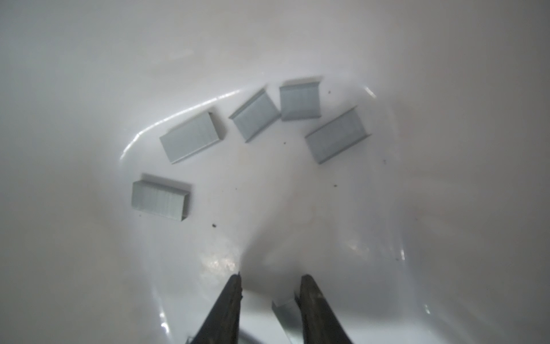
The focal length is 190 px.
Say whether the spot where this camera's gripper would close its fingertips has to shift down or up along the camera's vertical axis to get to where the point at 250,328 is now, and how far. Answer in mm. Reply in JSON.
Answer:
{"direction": "down", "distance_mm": 25}

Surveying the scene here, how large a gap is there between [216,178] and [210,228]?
2.4 centimetres

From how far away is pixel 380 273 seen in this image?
8.8 cm

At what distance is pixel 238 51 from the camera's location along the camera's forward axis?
85mm

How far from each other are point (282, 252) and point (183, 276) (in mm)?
53

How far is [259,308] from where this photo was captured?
98mm

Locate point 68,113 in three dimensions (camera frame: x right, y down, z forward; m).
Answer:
(-0.102, -0.029, 0.099)

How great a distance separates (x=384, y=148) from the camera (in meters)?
0.077

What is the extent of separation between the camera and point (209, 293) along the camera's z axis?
100mm

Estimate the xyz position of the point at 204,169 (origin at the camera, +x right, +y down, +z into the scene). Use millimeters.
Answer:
(-30, -2, 91)

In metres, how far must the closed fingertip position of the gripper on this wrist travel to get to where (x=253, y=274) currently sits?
0.007

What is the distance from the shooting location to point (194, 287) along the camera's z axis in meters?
0.101

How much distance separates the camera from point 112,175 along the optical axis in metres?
0.093

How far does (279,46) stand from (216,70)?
0.095 feet

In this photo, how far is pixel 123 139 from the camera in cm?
9.0

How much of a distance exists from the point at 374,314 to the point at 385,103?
90mm

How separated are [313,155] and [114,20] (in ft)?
0.354

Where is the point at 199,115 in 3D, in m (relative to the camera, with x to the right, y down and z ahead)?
(-0.031, -0.024, 0.087)

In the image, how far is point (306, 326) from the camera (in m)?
0.081

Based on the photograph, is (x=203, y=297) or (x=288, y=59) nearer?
(x=288, y=59)

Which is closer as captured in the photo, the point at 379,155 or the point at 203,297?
the point at 379,155

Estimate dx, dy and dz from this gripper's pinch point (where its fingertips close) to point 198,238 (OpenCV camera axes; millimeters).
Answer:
(-33, -20, 2)

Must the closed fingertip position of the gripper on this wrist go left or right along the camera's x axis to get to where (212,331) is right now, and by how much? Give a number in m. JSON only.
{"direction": "left", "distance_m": 0.017}

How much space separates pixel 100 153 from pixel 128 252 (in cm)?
4.8
